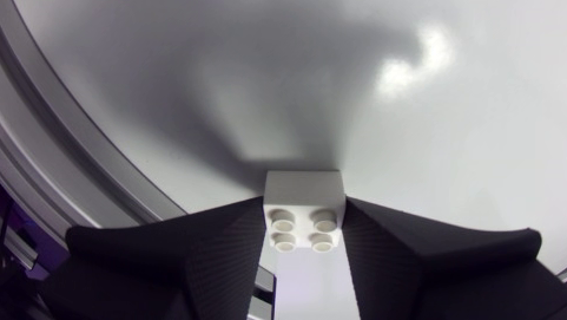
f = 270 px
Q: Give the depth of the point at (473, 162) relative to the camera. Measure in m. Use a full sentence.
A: The depth at the point at (473, 162) is 0.11 m.
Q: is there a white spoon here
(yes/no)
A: no
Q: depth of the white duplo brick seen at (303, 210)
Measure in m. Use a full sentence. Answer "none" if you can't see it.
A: The distance between the lens and the white duplo brick seen at (303, 210) is 0.10 m.
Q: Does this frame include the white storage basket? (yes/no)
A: no
